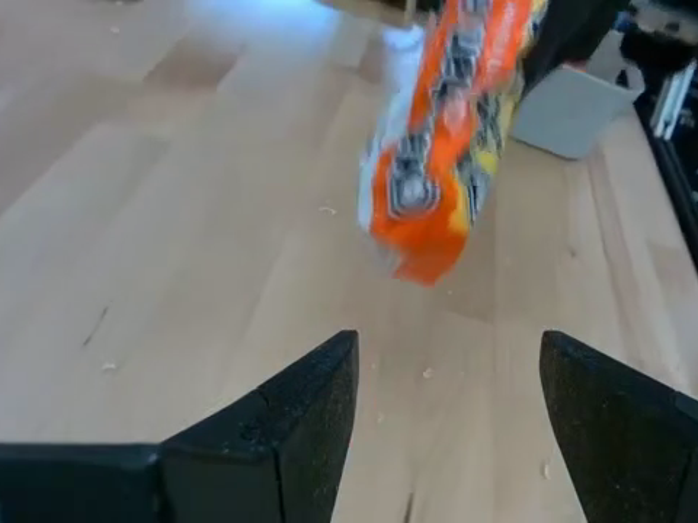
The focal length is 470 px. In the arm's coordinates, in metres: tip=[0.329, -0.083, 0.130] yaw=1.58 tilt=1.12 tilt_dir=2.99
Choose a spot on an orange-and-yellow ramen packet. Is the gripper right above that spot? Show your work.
Orange-and-yellow ramen packet: at (431, 161)
Going straight down, the gripper lands at: (327, 514)
Gap right in the picture ≈ -0.001 m
Gap up in the picture ≈ 0.076 m
Picture right, in the arm's axes = (cos(yaw), sin(yaw)) = (cos(1.58), sin(1.58)) = (-0.009, 1.000)
Picture up, in the arm's axes = (-sin(yaw), cos(yaw)) = (-1.000, -0.009)
Move = gap right * picture right + gap up * picture up = -0.001 * (-0.009, 1.000) + 0.076 * (-1.000, -0.009) = (-0.076, -0.002) m
Goal = tip + move = (0.329, -0.083) + (-0.076, -0.002) = (0.253, -0.085) m
Distance to move = sqrt((-0.076)^2 + (-0.002)^2) = 0.076 m
Lined up (within 0.02 m)? 0.076 >= 0.02, so no
